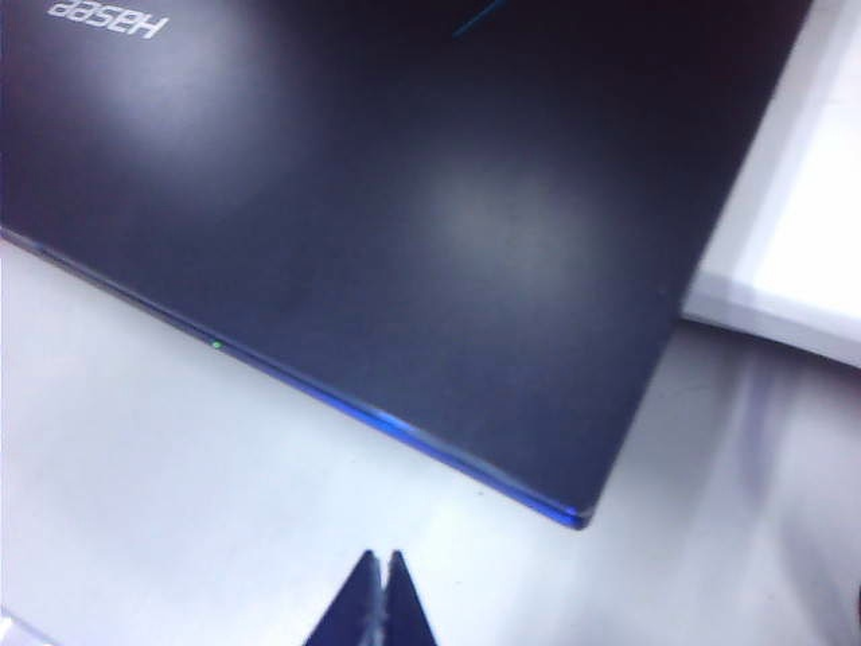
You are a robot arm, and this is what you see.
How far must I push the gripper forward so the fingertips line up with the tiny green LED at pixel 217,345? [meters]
About 0.038 m along the axis.

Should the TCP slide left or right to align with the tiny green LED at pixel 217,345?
Left, I think.

